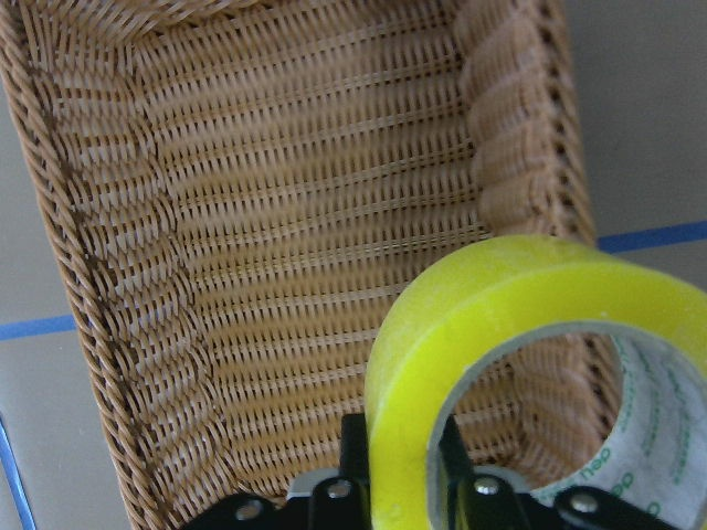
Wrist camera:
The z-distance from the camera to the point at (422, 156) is 11 in.
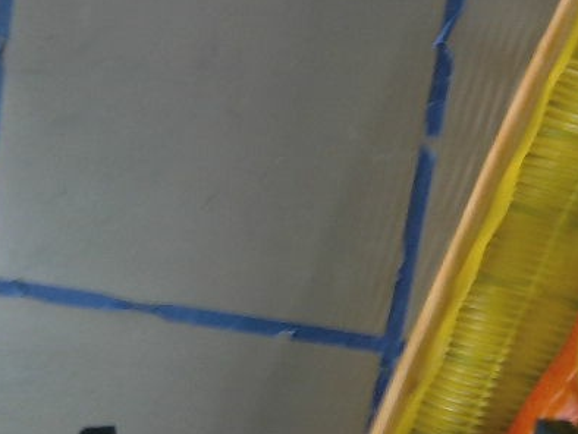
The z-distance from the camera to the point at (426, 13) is 14 in.
